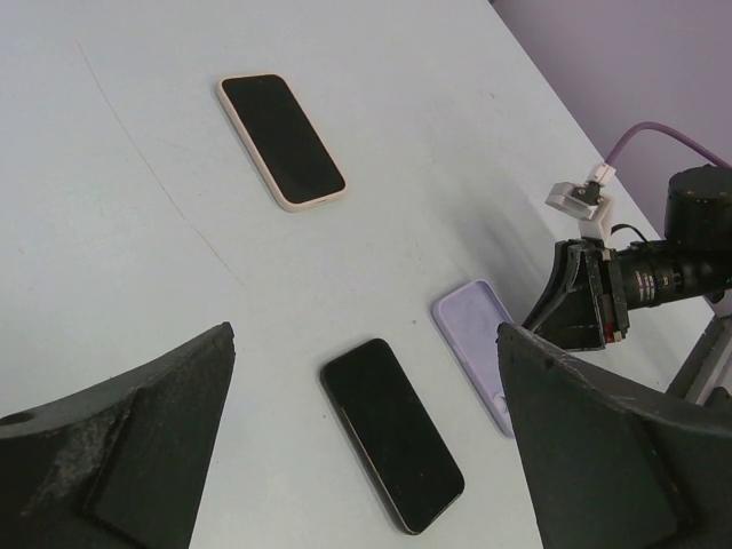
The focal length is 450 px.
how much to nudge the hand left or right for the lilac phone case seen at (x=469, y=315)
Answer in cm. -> For the lilac phone case seen at (x=469, y=315): 10.5 cm to the right.
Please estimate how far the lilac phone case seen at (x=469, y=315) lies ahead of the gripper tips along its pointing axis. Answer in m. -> About 0.181 m, forward only.
